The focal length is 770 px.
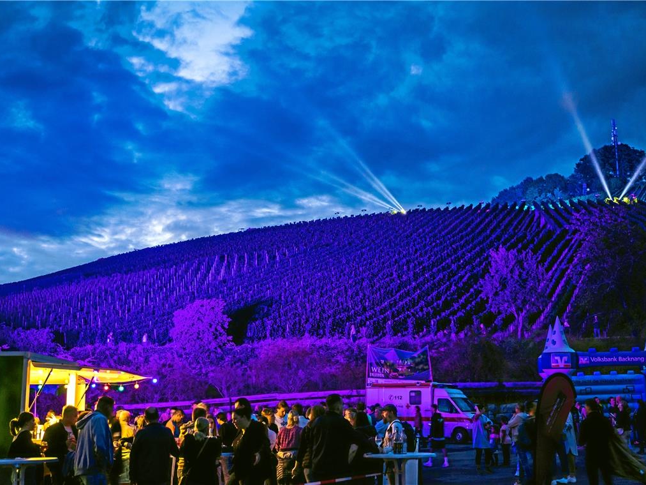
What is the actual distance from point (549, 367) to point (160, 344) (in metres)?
40.7

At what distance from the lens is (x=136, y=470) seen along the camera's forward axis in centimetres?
793

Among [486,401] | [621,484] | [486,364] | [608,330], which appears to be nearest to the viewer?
[621,484]

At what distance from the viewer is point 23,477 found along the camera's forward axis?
876cm

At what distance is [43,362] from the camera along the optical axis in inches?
448

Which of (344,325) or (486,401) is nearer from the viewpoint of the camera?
(486,401)

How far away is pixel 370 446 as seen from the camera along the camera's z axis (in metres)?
8.02

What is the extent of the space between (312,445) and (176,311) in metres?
56.3

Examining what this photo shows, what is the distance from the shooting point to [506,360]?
4387 cm

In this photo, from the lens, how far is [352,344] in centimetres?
4905

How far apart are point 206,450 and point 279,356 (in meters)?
40.2

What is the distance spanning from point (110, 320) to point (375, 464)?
6666cm

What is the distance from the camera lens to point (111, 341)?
216 ft

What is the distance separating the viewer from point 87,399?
4315 cm

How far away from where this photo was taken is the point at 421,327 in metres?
56.6

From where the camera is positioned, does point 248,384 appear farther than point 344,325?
No

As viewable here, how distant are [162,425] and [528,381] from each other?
31254 mm

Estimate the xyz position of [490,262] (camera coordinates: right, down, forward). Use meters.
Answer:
(14.35, 1.72, 65.86)

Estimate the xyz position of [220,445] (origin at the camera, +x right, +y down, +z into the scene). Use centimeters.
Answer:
(-115, 226, 852)

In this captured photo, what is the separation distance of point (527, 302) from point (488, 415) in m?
31.3

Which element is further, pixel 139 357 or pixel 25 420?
pixel 139 357

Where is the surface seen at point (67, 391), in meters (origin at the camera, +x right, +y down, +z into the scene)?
(-5.26, 3.07, 15.68)

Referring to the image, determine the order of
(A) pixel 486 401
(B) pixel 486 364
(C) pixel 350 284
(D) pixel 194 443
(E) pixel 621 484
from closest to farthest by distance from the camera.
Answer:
(D) pixel 194 443
(E) pixel 621 484
(A) pixel 486 401
(B) pixel 486 364
(C) pixel 350 284
